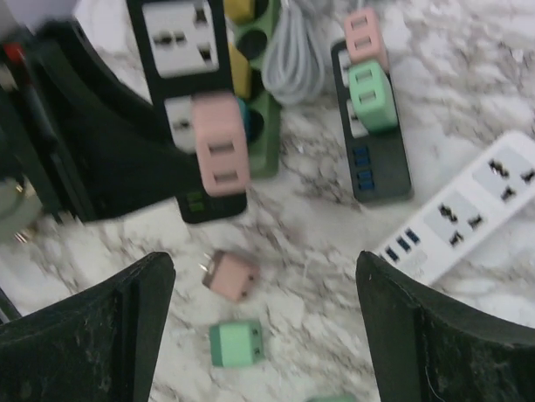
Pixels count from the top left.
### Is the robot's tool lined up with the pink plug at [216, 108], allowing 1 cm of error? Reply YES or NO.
NO.

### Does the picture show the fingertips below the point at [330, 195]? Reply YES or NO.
YES.

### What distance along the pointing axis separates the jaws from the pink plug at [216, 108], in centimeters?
9 cm.

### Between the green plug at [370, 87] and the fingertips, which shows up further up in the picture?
The green plug at [370, 87].

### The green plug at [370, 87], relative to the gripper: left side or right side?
Right.

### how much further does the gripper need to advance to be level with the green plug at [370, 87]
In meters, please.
0.18 m.

